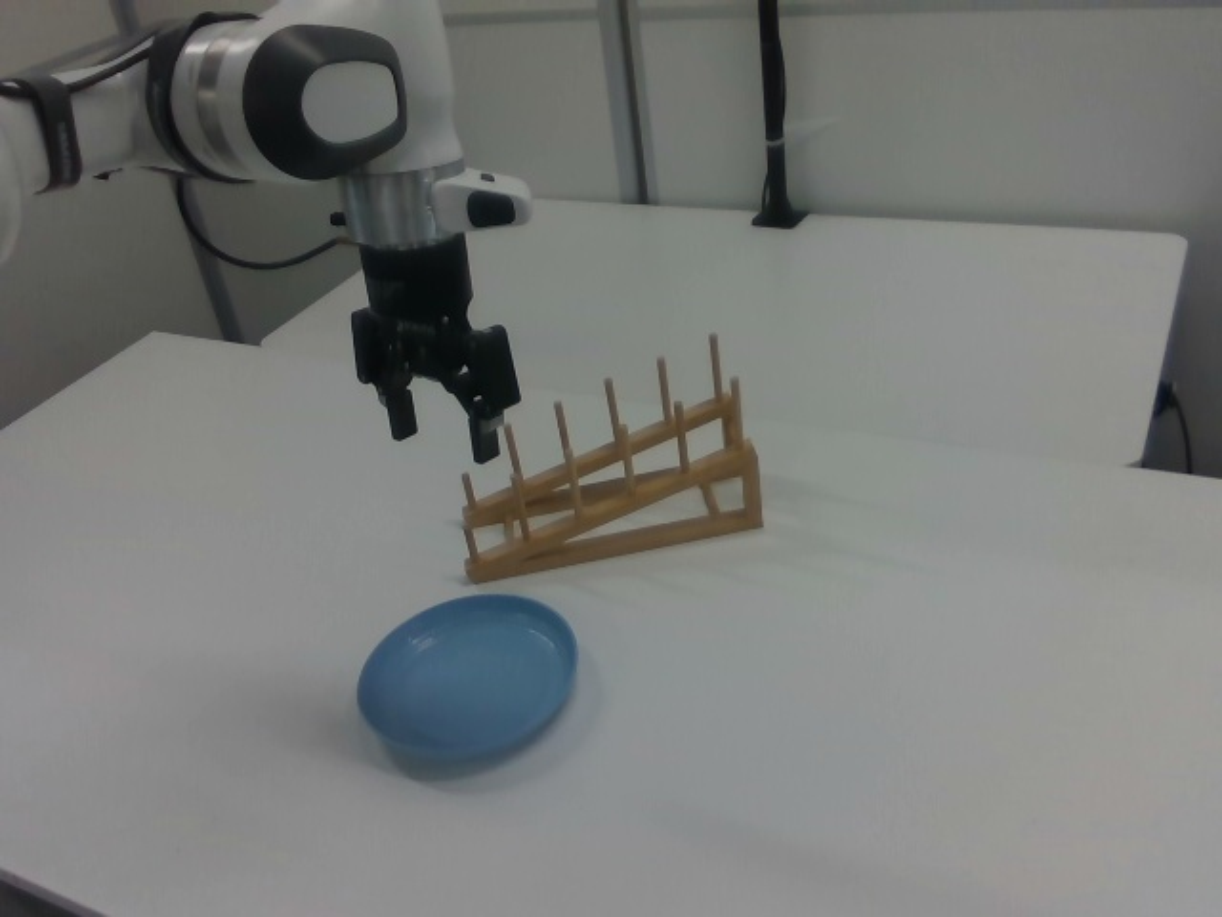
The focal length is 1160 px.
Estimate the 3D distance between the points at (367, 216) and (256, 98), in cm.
12.8
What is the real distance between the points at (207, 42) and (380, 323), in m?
0.24
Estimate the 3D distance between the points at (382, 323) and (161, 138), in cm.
20.3
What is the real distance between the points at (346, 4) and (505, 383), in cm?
26.8
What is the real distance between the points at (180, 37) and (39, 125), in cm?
10.6
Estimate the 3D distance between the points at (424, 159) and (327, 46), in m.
0.11
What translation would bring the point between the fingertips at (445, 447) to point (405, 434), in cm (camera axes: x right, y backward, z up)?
-3.5, -2.4, 1.1
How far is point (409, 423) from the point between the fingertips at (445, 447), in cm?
4.5
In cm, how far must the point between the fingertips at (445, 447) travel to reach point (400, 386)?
6.1
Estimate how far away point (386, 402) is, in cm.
89.6
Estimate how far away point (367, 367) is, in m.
0.89
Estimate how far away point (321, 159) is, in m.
0.69
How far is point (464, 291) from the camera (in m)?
0.82
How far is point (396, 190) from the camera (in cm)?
76.4
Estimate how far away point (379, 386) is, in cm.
89.3
